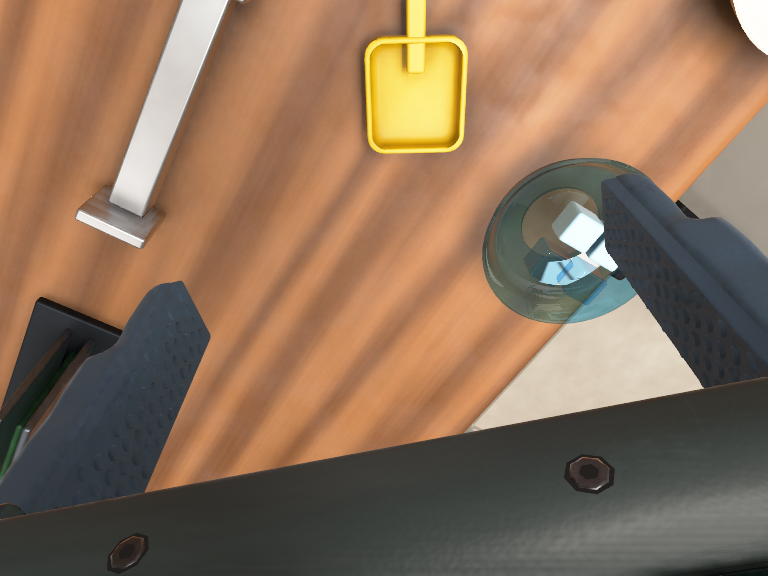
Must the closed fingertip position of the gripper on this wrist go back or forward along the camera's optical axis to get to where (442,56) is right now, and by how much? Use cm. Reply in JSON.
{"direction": "forward", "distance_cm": 16.1}

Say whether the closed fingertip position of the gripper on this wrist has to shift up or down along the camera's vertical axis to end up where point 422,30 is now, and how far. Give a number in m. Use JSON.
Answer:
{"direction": "up", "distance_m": 0.128}

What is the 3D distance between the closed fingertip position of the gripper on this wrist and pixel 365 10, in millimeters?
208

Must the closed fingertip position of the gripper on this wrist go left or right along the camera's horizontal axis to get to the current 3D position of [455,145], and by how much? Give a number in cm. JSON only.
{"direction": "right", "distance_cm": 3.9}

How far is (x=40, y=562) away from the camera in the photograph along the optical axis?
0.07 metres

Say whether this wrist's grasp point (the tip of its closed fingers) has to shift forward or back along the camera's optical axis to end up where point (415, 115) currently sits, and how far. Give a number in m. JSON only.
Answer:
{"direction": "forward", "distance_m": 0.178}

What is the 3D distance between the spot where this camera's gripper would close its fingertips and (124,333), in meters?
0.07

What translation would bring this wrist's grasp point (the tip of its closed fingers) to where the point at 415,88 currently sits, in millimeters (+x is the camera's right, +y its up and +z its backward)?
(16, 106, -170)

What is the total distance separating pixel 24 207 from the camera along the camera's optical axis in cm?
36.3

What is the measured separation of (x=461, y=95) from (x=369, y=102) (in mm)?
51

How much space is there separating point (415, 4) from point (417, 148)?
0.245ft

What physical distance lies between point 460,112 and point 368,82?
0.05 meters

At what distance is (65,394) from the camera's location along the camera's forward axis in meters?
0.12

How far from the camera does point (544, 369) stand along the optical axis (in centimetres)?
141.1

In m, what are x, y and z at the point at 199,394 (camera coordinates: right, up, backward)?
(-0.143, -0.083, -0.446)

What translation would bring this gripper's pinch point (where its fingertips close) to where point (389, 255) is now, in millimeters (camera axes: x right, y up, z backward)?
(2, 15, -229)

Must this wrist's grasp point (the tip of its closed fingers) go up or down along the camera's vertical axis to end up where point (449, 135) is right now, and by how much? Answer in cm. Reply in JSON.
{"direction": "up", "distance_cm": 8.3}

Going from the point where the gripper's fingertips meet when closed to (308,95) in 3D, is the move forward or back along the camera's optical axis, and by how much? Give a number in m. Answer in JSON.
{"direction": "forward", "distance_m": 0.175}

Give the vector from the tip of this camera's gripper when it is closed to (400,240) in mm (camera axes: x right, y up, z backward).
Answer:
(9, 25, -224)

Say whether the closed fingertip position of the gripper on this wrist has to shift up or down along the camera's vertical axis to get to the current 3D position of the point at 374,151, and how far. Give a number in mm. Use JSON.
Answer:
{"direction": "up", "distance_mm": 76}
